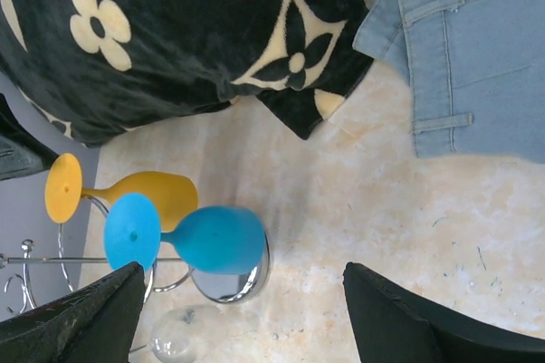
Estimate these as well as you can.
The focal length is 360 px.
To line up with the pale blue denim cloth at pixel (469, 56), the gripper must shift right.
The approach depth from the fingertips to the pale blue denim cloth at pixel (469, 56) is about 27.7cm.
